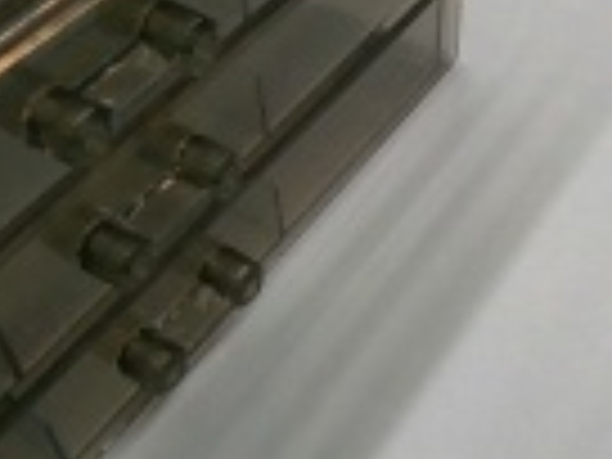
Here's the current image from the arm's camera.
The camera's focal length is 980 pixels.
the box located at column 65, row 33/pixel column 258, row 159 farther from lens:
pixel column 258, row 159
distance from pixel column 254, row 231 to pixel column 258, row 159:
2 cm
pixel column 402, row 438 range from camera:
21 cm
